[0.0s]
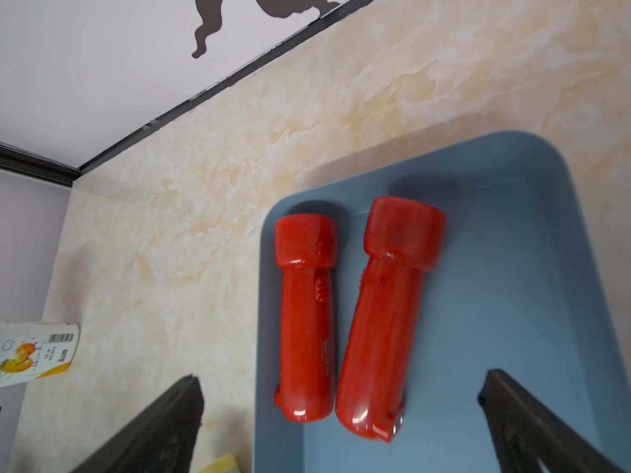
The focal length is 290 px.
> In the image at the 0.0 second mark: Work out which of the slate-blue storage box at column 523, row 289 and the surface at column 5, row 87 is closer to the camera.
the slate-blue storage box at column 523, row 289
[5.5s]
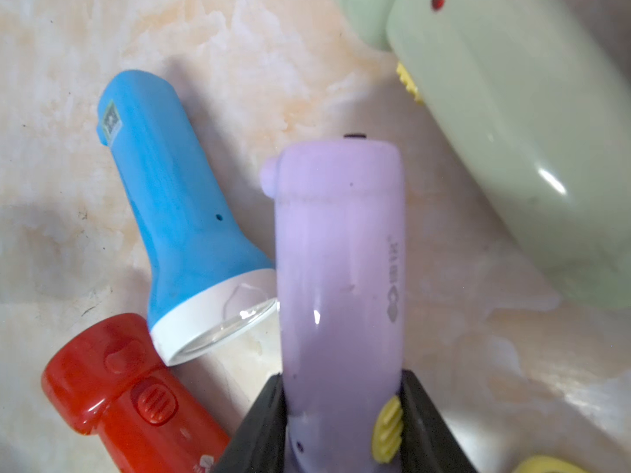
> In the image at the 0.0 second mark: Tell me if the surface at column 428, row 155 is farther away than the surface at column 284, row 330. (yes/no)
no
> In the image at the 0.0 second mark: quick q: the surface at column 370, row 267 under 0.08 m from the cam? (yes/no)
no
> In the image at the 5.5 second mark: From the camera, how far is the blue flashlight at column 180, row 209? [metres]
0.118 m
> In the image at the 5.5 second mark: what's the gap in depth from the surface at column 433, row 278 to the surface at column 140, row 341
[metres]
0.050 m
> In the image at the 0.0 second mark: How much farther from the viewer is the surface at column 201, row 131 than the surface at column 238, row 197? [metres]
0.069 m
